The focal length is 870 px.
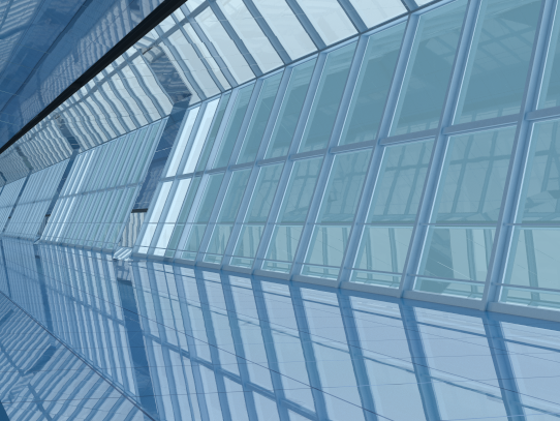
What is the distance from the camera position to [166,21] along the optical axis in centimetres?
1240

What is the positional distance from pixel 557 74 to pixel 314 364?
138ft

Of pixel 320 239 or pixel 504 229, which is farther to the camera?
pixel 320 239

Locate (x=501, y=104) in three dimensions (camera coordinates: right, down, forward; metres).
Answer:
(10.70, -4.85, 42.47)

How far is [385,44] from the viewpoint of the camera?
40.4m

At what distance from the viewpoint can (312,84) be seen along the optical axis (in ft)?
61.1

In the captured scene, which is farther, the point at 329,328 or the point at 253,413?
the point at 329,328

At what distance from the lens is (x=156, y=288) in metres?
13.4

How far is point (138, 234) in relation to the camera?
942 inches

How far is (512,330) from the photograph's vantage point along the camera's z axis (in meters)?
8.49

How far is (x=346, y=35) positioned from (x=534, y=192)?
28367 mm

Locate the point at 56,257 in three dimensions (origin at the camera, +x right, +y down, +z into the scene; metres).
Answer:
(-5.99, 1.09, 25.53)

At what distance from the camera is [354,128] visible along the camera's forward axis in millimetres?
37816

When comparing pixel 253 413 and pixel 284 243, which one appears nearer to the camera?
pixel 253 413

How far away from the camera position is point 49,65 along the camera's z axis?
1710 centimetres

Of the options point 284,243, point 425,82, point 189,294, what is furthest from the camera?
point 425,82

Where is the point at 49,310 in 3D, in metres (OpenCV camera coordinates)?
(-2.25, 0.90, 9.48)

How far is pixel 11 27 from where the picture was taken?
14.6 meters

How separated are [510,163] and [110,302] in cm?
490

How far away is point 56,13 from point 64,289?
3831mm

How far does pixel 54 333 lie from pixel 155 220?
16.6m

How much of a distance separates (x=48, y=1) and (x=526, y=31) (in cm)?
3637

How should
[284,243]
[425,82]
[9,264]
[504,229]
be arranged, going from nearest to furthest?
[504,229]
[9,264]
[284,243]
[425,82]
